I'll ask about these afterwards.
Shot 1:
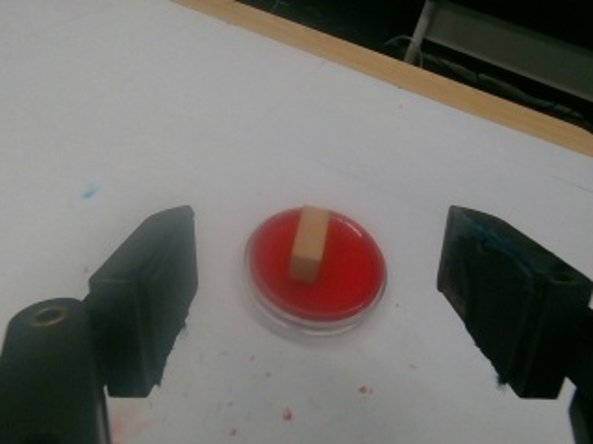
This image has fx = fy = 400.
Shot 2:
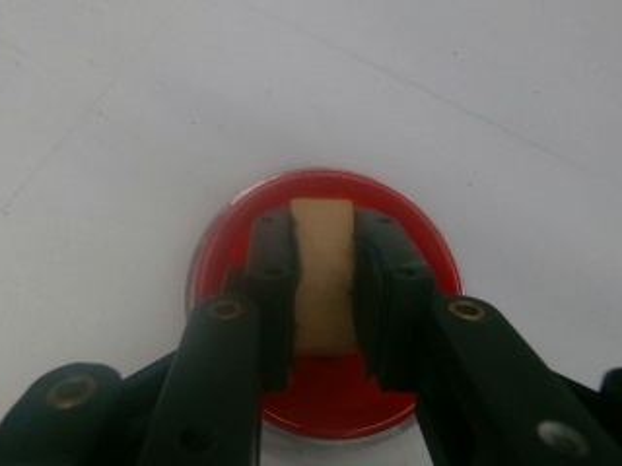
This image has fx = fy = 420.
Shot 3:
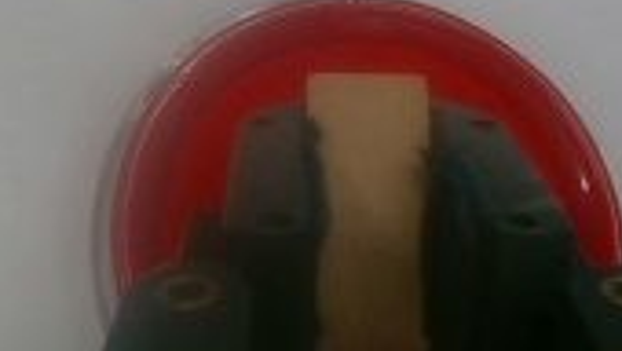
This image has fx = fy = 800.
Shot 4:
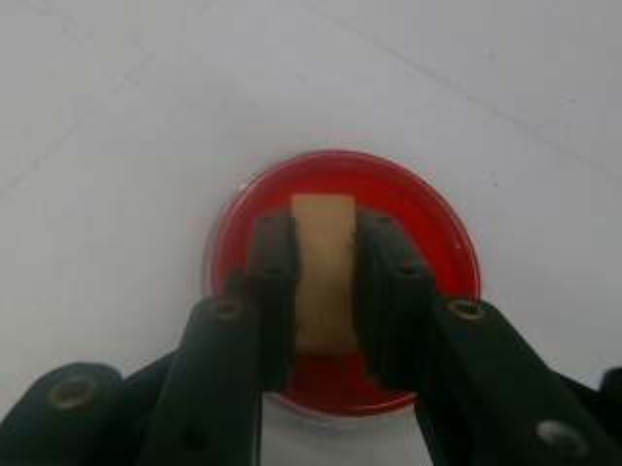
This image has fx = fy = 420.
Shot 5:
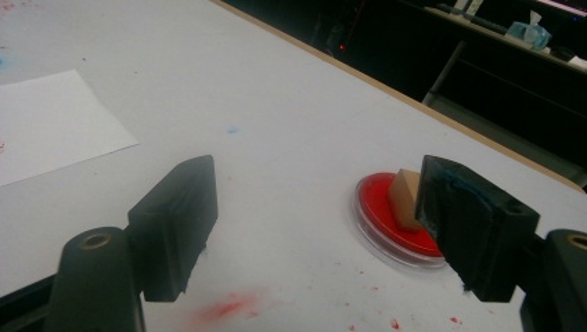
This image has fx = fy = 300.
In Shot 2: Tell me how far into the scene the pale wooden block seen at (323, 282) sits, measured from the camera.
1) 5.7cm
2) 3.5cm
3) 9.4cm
3
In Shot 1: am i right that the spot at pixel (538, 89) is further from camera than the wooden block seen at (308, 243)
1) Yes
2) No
1
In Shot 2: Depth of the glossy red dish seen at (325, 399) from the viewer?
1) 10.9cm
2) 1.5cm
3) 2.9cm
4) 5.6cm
1
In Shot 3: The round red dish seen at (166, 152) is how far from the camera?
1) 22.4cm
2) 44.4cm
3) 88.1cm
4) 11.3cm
4
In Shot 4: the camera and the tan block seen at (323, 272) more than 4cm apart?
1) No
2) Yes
2
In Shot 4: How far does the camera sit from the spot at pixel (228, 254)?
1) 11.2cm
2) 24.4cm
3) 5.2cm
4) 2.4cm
1
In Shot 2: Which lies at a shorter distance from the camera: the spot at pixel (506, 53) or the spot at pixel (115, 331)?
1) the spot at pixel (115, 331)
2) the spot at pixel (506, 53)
1
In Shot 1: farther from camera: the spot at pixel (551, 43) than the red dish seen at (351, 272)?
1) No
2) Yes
2
